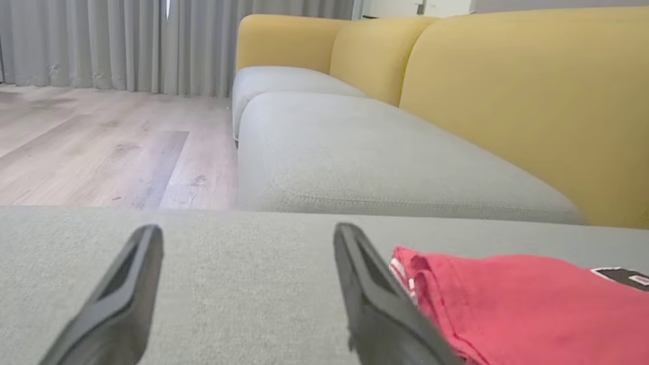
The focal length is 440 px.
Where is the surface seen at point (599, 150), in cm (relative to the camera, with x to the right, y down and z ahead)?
(47.4, -5.5, 85.0)

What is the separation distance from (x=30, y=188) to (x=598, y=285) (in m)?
1.57

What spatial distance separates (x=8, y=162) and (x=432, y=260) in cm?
180.7

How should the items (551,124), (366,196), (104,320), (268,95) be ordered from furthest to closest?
(268,95), (551,124), (366,196), (104,320)

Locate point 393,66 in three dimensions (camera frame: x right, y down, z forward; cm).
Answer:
(26.4, -45.7, 182.5)

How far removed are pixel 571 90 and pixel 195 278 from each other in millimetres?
868

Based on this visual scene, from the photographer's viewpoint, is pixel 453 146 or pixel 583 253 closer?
pixel 583 253

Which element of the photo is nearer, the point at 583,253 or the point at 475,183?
the point at 583,253

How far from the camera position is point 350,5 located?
3.68m

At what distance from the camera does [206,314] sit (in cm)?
28.7

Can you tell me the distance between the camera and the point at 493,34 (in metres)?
1.24

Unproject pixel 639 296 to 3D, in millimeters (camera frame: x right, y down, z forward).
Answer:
(205, 75, 316)

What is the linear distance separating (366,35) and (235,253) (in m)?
2.01

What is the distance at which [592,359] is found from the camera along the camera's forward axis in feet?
0.86

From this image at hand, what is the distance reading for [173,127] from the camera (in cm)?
243.0

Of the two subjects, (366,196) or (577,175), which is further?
(577,175)

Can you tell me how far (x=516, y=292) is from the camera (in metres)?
0.31

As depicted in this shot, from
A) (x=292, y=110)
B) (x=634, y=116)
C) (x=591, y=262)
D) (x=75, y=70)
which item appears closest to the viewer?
(x=591, y=262)

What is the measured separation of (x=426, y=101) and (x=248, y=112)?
591 mm

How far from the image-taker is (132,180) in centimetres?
154.8

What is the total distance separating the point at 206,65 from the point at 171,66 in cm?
29.0

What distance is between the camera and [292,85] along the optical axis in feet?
6.04

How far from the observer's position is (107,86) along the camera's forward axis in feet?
11.31
